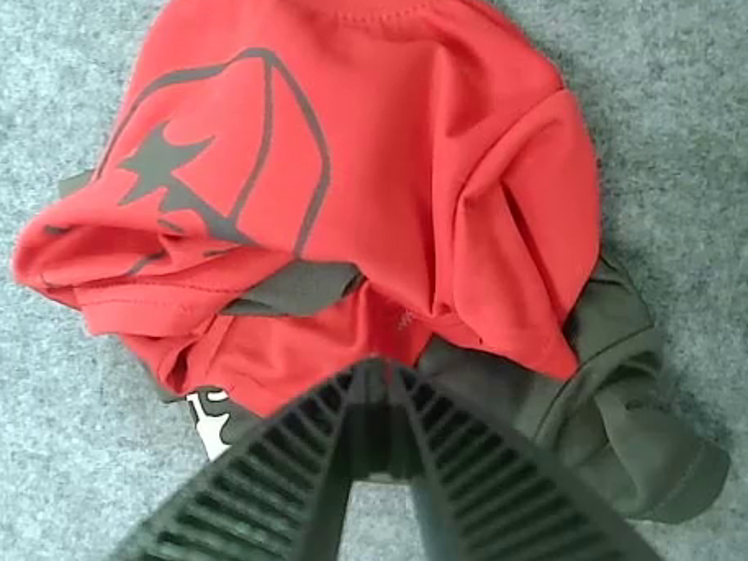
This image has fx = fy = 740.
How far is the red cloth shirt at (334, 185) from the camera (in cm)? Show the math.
Real size: about 18.1 cm
Endpoints: (31, 223), (593, 154)
Apparent size = sqrt((593 - 31)^2 + (223 - 154)^2) = 566 px
Distance from the camera = focal length * real size / apparent size = 740 * 18.1 / 566 = 23.7 cm
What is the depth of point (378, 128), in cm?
22.6
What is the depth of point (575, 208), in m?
0.246
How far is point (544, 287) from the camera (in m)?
0.244
